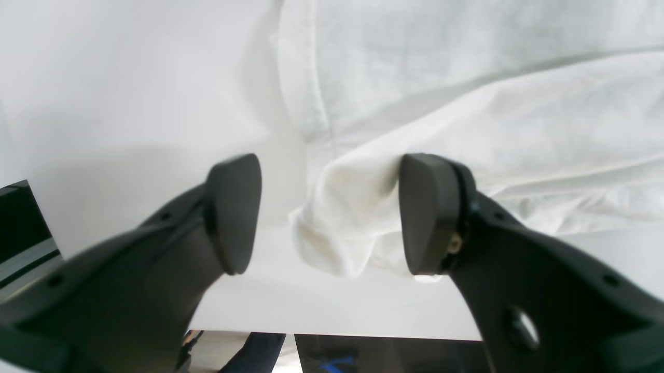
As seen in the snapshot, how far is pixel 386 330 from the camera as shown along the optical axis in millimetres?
211

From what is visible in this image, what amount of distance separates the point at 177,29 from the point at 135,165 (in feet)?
0.34

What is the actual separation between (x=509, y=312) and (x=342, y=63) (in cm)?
13.1

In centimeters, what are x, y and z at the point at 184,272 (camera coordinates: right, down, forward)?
(-4.1, 2.2, 7.5)

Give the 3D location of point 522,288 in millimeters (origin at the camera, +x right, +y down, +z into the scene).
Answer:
(43, 23, 65)

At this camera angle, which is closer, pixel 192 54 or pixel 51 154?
pixel 192 54

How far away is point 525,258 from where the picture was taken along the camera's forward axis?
0.06m

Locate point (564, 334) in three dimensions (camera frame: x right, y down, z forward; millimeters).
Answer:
(45, 29, 55)

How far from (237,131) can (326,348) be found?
0.60 metres

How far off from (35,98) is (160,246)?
0.25 meters

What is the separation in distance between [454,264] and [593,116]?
101 mm

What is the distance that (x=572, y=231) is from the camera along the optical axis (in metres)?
0.15

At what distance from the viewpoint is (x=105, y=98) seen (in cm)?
19.7

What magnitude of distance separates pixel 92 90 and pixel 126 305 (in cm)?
21.1

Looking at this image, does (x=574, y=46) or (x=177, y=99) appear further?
(x=177, y=99)

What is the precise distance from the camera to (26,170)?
0.793 ft

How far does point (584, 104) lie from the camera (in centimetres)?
12.1

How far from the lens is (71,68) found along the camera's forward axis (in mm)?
196

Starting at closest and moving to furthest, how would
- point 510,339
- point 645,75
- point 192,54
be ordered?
point 510,339, point 645,75, point 192,54

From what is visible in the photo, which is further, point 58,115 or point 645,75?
point 58,115

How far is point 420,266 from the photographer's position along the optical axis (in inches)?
3.42

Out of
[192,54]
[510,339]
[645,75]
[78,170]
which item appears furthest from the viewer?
[78,170]

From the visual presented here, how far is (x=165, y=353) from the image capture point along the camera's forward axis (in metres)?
0.07
